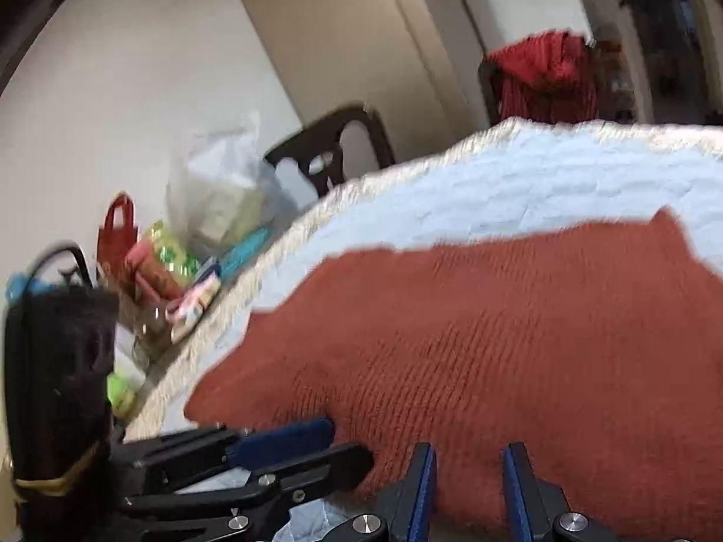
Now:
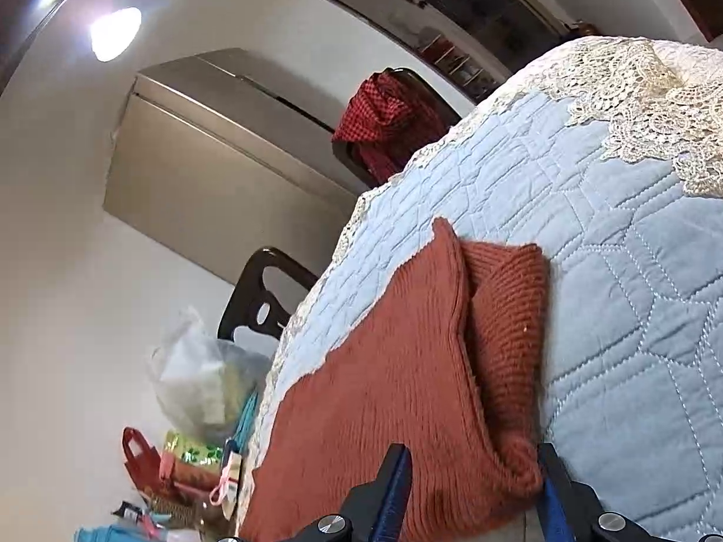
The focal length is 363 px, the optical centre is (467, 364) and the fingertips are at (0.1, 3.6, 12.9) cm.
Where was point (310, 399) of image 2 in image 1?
[387, 278]
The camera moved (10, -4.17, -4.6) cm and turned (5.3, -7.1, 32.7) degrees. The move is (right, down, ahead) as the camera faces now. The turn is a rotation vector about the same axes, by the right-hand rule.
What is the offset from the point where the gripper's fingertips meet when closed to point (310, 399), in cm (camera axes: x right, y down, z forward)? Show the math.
In image 1: (387, 278)
Lens distortion: too large to triangulate
Estimated depth ≈ 29.5 cm
Right of the camera ≈ -13.7 cm
Down from the camera ≈ 3.0 cm
From the fingertips = (right, down, depth) − fingertips = (-13.7, 3.0, 29.5) − (0.1, 3.6, 12.9) = (-13.8, -0.6, 16.6) cm
Between the fingers? no
